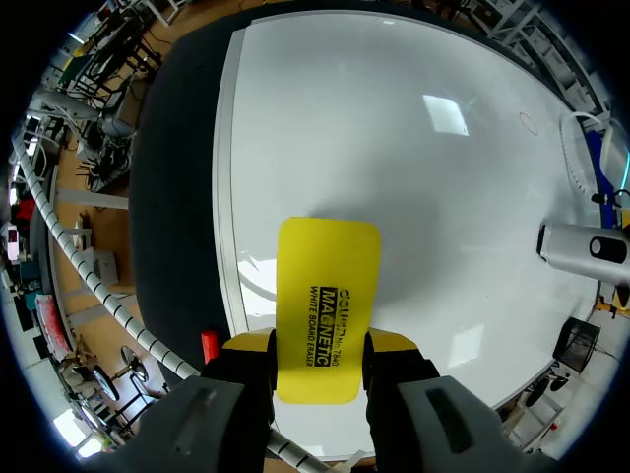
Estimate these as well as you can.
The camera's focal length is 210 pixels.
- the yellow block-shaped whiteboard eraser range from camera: 9 centimetres.
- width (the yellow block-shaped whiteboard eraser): 4 centimetres.
